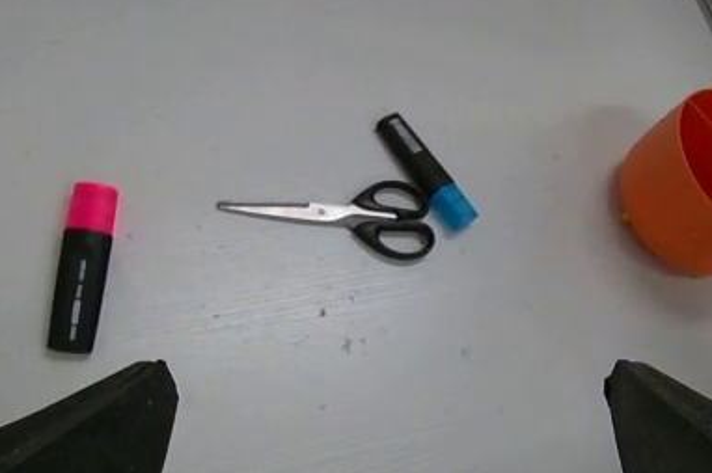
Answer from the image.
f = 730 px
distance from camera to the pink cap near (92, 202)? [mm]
Approx. 434 millimeters.
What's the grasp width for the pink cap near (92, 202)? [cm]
Approx. 2.6 centimeters.
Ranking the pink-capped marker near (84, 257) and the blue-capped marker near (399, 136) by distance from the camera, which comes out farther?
The blue-capped marker.
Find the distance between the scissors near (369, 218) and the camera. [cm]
Approx. 52.8 centimeters.
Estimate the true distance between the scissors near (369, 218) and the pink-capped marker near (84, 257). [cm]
Approx. 19.4 centimeters.
